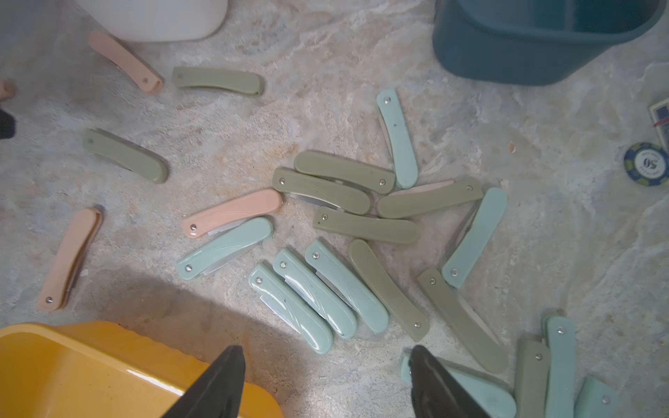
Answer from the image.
The distance between the lens and the blue box @ 524,54 is 7.9 inches.
In the wrist camera frame, the gripper points at the blue box @ 524,54 by going up.
The side offset from the fingertips to the blue box @ 524,54 works out to 6.7 inches to the right.
